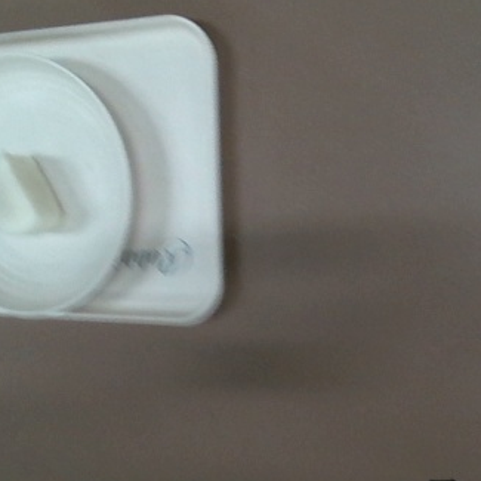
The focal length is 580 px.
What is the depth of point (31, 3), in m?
0.438
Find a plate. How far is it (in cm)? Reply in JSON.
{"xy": [17, 104], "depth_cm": 45.0}
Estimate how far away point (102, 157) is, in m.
0.435
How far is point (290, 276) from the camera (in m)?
0.409
